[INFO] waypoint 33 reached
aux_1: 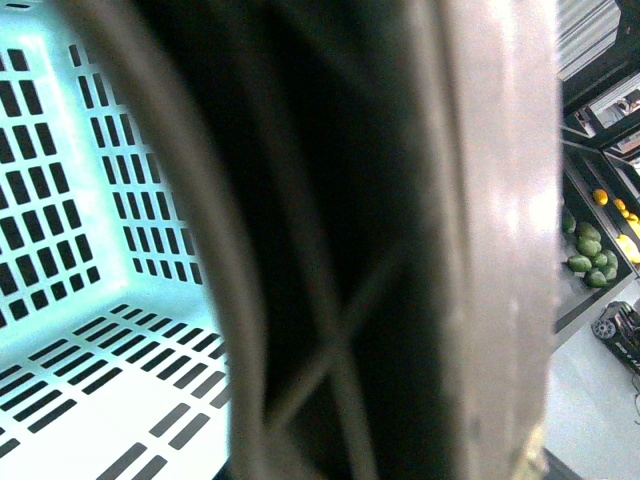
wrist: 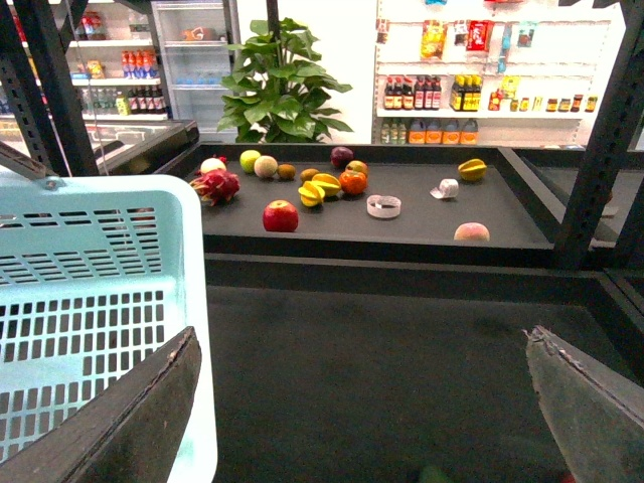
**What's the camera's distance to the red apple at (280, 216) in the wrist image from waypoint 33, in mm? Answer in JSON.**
{"result_mm": 1043}

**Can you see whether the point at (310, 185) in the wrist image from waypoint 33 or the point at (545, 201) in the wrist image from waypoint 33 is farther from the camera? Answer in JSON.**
{"result": "point at (310, 185) in the wrist image from waypoint 33"}

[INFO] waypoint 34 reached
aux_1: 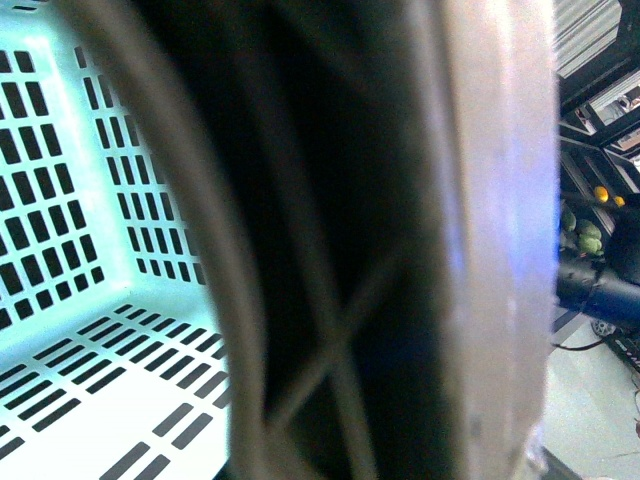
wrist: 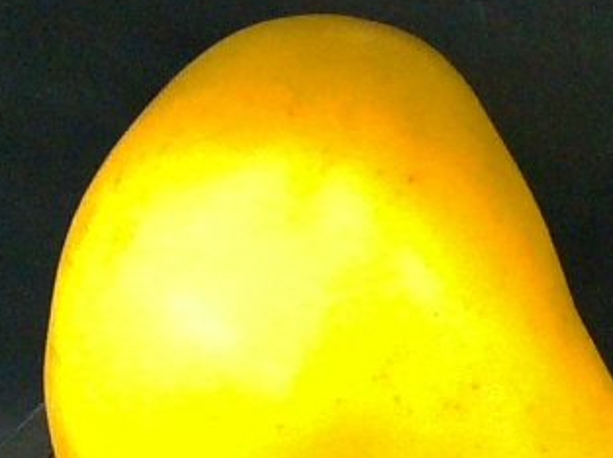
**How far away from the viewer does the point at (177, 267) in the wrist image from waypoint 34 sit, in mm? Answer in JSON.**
{"result_mm": 68}

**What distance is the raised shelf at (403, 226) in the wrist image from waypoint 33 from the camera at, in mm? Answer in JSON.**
{"result_mm": 1090}

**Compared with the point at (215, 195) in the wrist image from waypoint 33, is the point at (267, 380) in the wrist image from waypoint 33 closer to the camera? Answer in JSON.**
{"result": true}

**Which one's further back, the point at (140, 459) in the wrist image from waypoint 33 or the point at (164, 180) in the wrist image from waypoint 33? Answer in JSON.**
{"result": "point at (164, 180) in the wrist image from waypoint 33"}

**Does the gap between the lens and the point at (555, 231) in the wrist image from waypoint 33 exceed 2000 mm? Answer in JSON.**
{"result": false}

